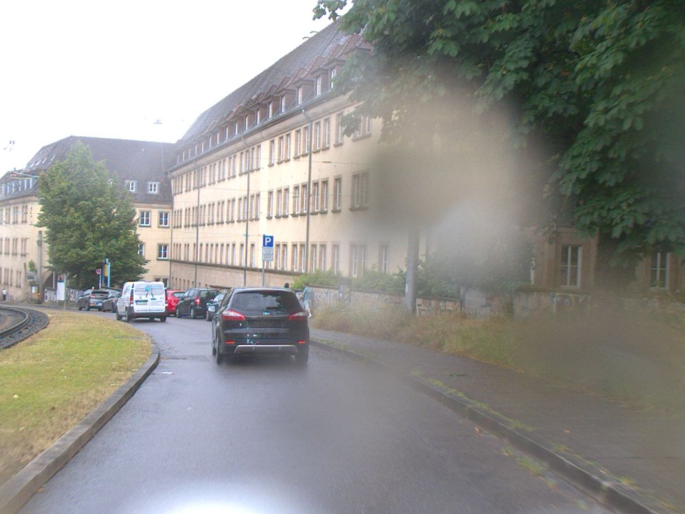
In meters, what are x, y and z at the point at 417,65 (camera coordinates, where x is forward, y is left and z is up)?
(16.49, -1.38, 3.36)

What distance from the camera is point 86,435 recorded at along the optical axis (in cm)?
826

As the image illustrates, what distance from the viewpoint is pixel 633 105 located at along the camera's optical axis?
1212cm

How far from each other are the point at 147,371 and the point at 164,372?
0.83m

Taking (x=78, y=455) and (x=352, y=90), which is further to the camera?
(x=352, y=90)

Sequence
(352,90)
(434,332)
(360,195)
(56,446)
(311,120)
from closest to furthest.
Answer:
(56,446) → (352,90) → (434,332) → (360,195) → (311,120)

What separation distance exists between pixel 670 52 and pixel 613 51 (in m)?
0.93

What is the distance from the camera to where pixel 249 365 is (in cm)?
1659

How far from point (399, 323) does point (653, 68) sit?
494 inches

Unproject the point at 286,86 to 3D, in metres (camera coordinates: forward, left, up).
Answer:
(68.69, 4.29, 12.45)

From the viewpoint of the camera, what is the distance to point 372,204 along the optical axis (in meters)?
49.0

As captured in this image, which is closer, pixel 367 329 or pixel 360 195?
pixel 367 329

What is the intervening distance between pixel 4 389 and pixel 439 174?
31464 millimetres

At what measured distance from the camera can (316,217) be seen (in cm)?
5824

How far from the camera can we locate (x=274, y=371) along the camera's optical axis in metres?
15.9

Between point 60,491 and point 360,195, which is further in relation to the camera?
point 360,195

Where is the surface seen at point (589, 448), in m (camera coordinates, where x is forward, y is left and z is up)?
(7.59, -2.10, -1.56)

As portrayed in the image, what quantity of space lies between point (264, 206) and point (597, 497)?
64804mm

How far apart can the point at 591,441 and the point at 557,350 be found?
6807 millimetres

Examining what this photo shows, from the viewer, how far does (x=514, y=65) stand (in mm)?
14553

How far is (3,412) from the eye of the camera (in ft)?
30.8

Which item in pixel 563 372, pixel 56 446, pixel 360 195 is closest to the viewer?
pixel 56 446

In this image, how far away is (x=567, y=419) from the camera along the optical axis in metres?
9.27
